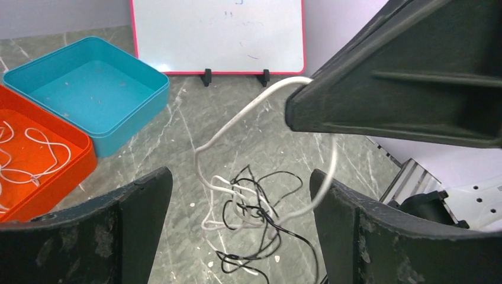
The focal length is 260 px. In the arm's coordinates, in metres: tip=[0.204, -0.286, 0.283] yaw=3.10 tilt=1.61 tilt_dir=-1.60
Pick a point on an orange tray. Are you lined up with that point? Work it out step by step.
Orange tray: pixel (30, 199)
Where the gripper would land if it went straight down: (239, 173)
Error right in the picture ≈ -0.193 m
Error up in the picture ≈ 0.060 m, after correcting for the viewing angle (in raw pixels, the point is below the landing spot)
Picture right, in the arm's axes = (cos(yaw), sin(yaw)) = (cos(3.10), sin(3.10)) = (-0.999, 0.042)
Picture up, in the arm's axes = (-sin(yaw), cos(yaw)) = (-0.042, -0.999)
Move = error right × picture right + error up × picture up = -0.193 × (-0.999, 0.042) + 0.060 × (-0.042, -0.999) = (0.190, -0.068) m
Goal = tip + move = (0.204, -0.286) + (0.190, -0.068) = (0.394, -0.354) m
Length of the move = √(0.190² + (-0.068)²) = 0.202 m
Lined up (within 0.02 m)? 0.202 ≥ 0.02, so no
